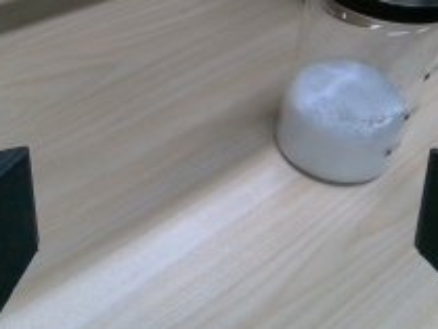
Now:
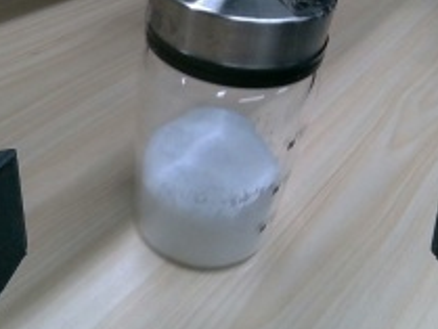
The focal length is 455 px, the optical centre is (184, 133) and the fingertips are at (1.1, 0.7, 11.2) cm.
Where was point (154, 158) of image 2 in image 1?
[301, 88]
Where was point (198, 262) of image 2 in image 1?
[329, 177]
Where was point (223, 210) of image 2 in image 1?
[361, 128]
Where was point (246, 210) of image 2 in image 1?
[380, 130]
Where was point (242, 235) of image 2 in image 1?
[371, 155]
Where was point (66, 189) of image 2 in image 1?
[214, 116]
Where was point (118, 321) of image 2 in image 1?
[266, 210]
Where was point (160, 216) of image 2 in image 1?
[304, 133]
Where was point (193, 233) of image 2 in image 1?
[332, 148]
